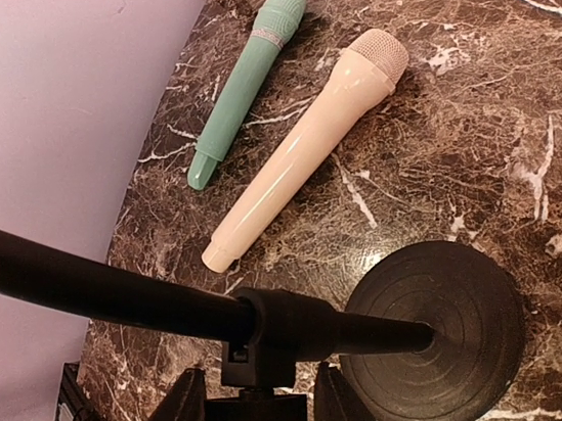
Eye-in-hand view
* **depth to the point at column 287, row 55:** 34.2 cm
* **d_depth(the point at column 447, row 389, the point at column 361, row 413):** 8.6 cm
* **the point at column 401, row 225 ↔ the point at column 272, row 310 distance:** 16.0 cm
* **straight-line distance the point at column 361, row 413 to the point at column 455, row 99:** 22.4 cm
* **closer to viewer the point at column 272, row 310 vs the point at column 455, row 99:** the point at column 272, row 310
* **the point at column 401, row 225 depth from viewpoint:** 22.5 cm
